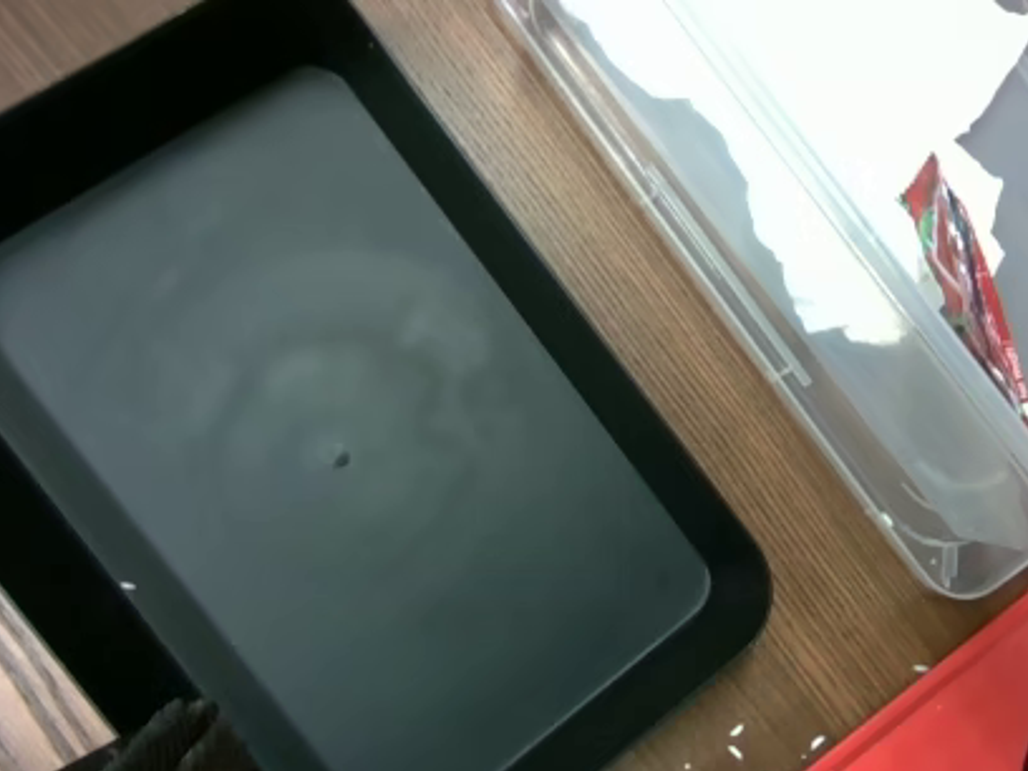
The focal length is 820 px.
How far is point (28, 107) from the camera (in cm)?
26.0
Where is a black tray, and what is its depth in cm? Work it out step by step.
Position in the image: (167, 530)
Opposite edges: (38, 627), (534, 255)
Size in the image = sqrt((534 - 38)^2 + (627 - 255)^2) = 620 px
Real size ≈ 20.7 cm
Distance from the camera = focal length * real size / size in the image = 820 * 20.7 / 620 = 27.4 cm
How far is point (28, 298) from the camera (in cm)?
27.5
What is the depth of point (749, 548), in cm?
31.3
